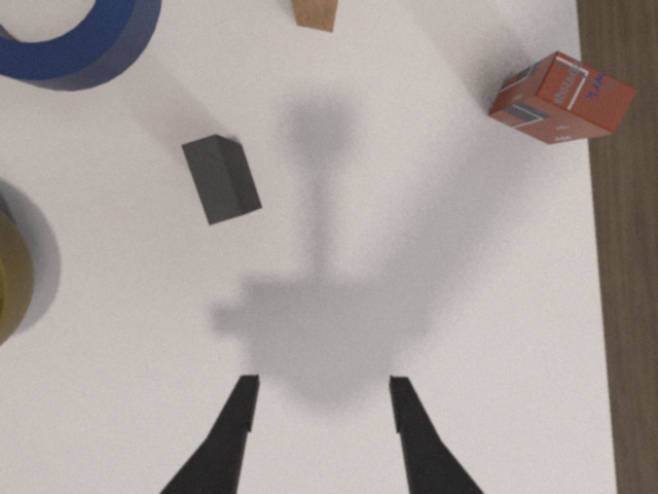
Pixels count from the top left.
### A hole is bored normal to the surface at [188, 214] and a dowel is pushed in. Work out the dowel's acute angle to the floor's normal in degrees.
0

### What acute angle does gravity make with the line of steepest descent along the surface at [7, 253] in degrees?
2

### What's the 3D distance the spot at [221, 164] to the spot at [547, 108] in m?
0.14

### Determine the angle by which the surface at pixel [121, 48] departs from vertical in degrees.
0

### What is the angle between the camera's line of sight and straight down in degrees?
9

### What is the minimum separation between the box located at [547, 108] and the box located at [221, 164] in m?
0.13

